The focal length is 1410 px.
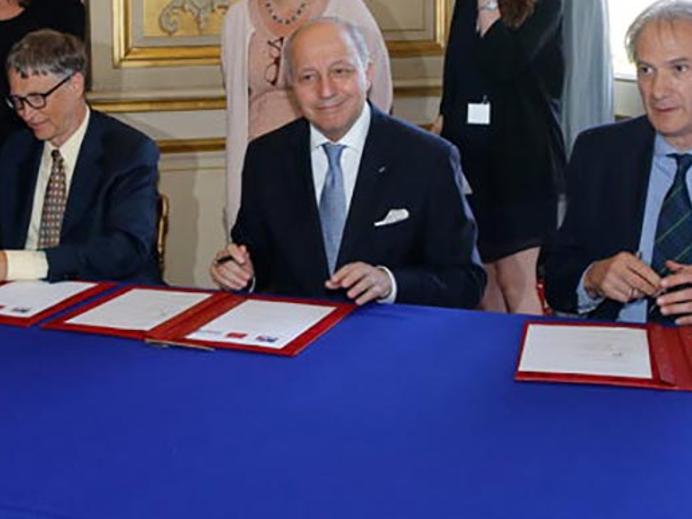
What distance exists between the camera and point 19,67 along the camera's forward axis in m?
3.18

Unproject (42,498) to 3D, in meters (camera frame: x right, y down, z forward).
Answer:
(-0.37, 0.29, 1.70)

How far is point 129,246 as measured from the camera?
3103mm

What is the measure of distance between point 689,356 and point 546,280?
0.57m

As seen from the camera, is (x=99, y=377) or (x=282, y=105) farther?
(x=282, y=105)

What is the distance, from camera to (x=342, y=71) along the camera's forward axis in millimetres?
2881

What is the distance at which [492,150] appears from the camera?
4271mm

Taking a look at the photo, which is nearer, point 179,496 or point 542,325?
point 179,496

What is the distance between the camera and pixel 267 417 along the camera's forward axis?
200 cm

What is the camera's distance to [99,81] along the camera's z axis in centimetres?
485

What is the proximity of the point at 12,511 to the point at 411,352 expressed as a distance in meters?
0.86

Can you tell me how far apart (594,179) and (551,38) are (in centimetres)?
146

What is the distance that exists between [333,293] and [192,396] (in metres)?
0.78

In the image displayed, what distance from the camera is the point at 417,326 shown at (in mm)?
2511

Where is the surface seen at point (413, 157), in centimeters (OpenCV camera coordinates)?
(14, -21, 290)

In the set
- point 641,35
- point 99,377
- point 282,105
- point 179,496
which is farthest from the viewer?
point 282,105

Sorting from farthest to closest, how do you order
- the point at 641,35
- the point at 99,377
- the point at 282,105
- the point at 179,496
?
1. the point at 282,105
2. the point at 641,35
3. the point at 99,377
4. the point at 179,496

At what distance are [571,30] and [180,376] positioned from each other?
11.0ft

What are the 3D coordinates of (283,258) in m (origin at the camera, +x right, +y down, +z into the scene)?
(-0.13, 0.00, 2.94)

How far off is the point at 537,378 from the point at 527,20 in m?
2.16

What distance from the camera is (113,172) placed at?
125 inches

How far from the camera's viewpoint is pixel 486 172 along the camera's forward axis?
4290 mm
